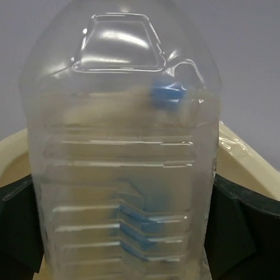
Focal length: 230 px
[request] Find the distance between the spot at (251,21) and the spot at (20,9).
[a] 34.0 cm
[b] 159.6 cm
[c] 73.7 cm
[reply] [a] 34.0 cm
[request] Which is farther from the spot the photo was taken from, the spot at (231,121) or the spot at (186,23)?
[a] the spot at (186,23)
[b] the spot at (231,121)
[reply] [b] the spot at (231,121)
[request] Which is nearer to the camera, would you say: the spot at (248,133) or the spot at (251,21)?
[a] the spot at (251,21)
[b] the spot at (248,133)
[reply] [a] the spot at (251,21)
